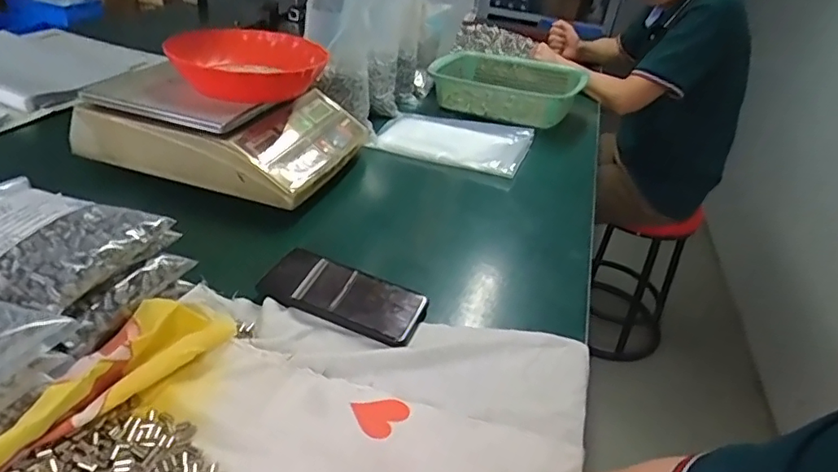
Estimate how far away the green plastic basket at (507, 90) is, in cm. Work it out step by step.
Endpoints: (427, 71), (575, 98)
Real size ≈ 30.9 cm
Apparent size = sqrt((575 - 427)^2 + (98 - 71)^2) = 150 px
Focal length ≈ 550 px
Distance = focal length * real size / apparent size = 550 * 30.9 / 150 = 113.3 cm
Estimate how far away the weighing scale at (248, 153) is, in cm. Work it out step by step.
Endpoints: (79, 94), (349, 161)
Real size ≈ 40.7 cm
Apparent size = sqrt((349 - 79)^2 + (161 - 94)^2) = 278 px
Distance = focal length * real size / apparent size = 550 * 40.7 / 278 = 80.5 cm
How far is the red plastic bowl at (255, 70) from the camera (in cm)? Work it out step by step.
Endpoints: (162, 49), (327, 64)
Real size ≈ 23.2 cm
Apparent size = sqrt((327 - 162)^2 + (64 - 49)^2) = 166 px
Distance = focal length * real size / apparent size = 550 * 23.2 / 166 = 76.9 cm
